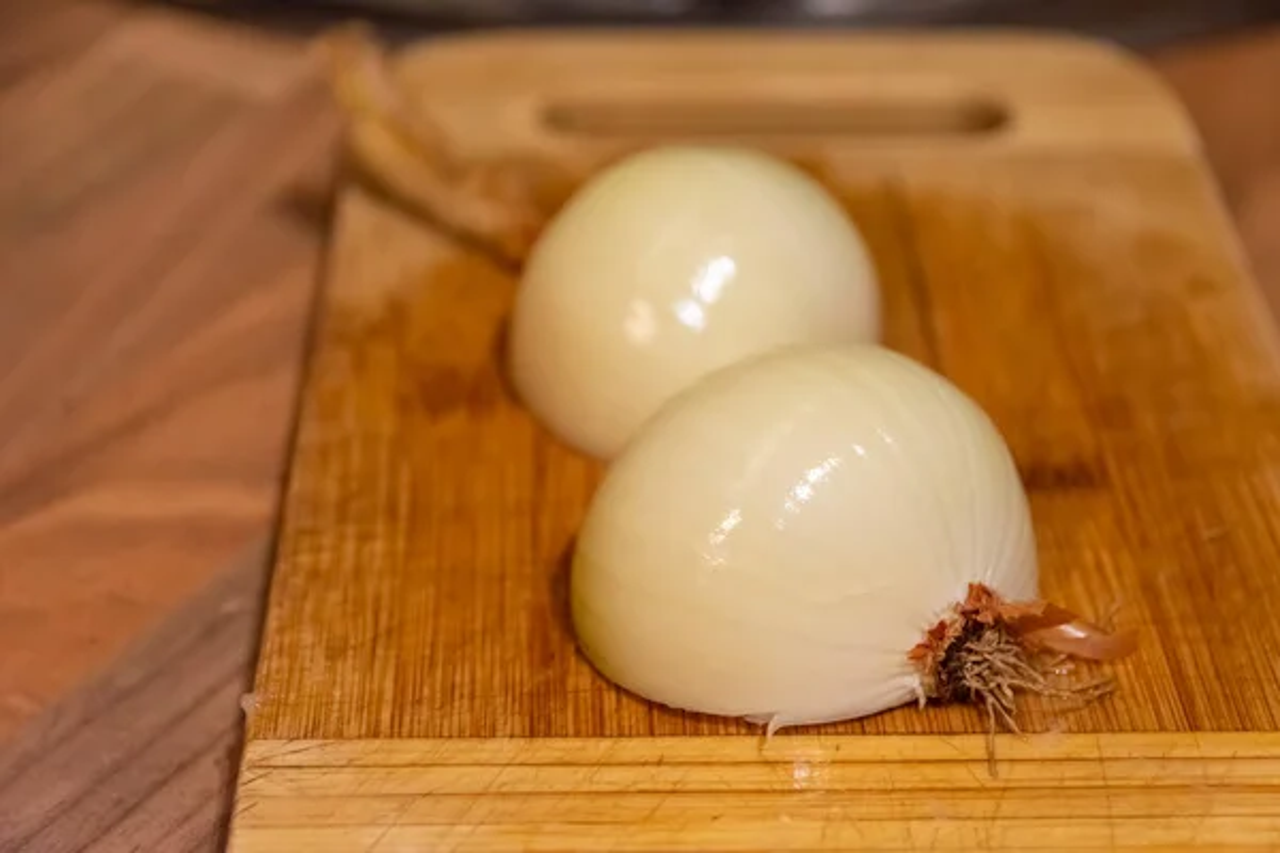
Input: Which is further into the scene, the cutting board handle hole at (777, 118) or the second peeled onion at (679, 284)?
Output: The cutting board handle hole
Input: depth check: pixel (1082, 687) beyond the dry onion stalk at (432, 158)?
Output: No
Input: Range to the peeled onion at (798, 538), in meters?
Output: About 0.402 meters
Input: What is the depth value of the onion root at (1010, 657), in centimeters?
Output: About 40.8 centimeters
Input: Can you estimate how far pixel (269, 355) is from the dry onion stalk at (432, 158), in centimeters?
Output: About 5.7 centimeters
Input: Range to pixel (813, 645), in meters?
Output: About 0.403 meters
